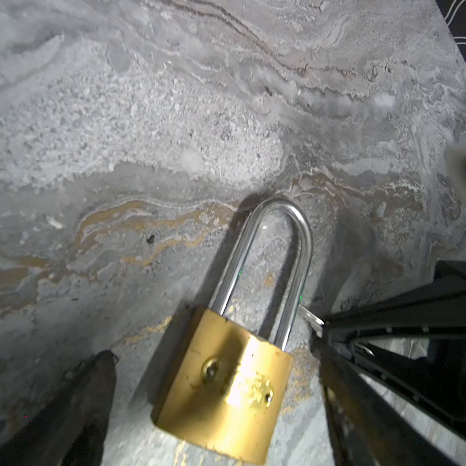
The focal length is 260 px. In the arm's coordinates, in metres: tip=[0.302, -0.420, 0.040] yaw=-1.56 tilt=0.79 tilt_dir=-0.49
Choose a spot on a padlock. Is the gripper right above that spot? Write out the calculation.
Padlock: pixel (221, 400)
Spot straight below the gripper: (198, 355)
Error right in the image: about 0.012 m
Error up in the image: about -0.018 m
Image right, in the arm's axes = (cos(yaw), sin(yaw)) = (cos(-1.56), sin(-1.56)) = (0.011, -1.000)
Image up, in the arm's axes = (-sin(yaw), cos(yaw)) = (1.000, 0.011)
Move = error right * image right + error up * image up = 0.012 * (0.011, -1.000) + (-0.018) * (1.000, 0.011) = (-0.018, -0.012) m
New position = tip + move = (0.302, -0.420) + (-0.018, -0.012) = (0.284, -0.432) m
Length of the move = sqrt((-0.018)^2 + (-0.012)^2) = 0.022 m
Lined up (within 0.02 m)? 0.022 >= 0.02, so no
